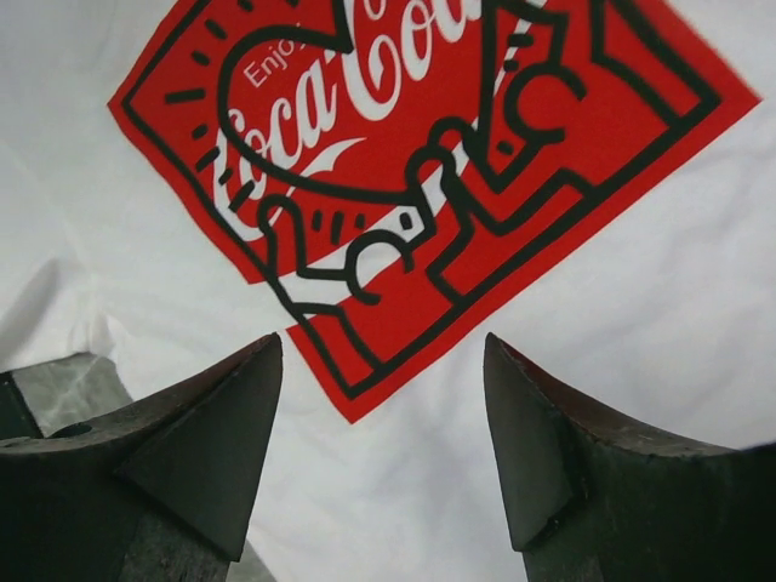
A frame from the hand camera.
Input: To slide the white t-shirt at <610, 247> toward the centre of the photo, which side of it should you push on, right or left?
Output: Right.
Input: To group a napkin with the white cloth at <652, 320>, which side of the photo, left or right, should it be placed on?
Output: Right.
